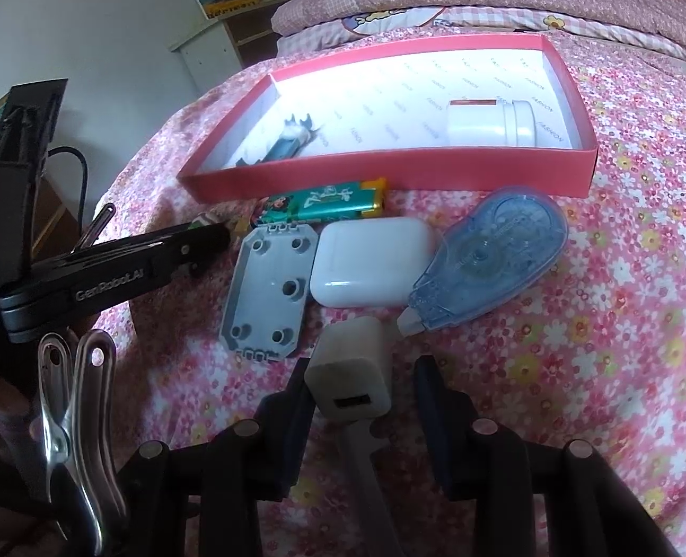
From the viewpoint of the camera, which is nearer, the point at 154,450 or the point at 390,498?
the point at 154,450

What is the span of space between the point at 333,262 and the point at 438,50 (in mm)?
234

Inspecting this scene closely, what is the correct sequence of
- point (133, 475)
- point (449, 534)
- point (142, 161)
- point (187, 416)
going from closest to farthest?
point (133, 475), point (449, 534), point (187, 416), point (142, 161)

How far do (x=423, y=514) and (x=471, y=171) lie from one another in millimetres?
152

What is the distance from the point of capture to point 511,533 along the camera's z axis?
4.0 centimetres

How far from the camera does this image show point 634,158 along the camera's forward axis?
130 millimetres

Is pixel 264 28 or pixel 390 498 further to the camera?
pixel 264 28

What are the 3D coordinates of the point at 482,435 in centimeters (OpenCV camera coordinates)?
(3.4, 3.9, 6.9)

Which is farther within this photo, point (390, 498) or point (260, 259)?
point (260, 259)

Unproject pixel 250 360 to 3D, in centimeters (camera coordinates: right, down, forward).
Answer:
(-4.5, 3.9, 15.0)

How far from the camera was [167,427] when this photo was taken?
0.148 metres

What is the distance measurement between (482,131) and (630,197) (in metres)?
0.093

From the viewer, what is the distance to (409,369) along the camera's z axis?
0.405 feet

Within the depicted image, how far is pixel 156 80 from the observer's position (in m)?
1.169

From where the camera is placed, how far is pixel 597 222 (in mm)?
123

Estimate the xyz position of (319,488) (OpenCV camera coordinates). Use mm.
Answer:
(-10, 81, 107)

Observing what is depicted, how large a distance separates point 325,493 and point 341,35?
0.935 metres

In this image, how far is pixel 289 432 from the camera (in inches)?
3.09

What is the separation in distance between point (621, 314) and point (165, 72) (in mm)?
1804

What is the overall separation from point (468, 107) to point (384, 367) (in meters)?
0.124

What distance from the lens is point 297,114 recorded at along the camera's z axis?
276 mm

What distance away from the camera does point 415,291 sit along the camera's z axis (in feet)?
0.388

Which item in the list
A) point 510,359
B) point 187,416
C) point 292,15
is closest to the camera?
point 510,359
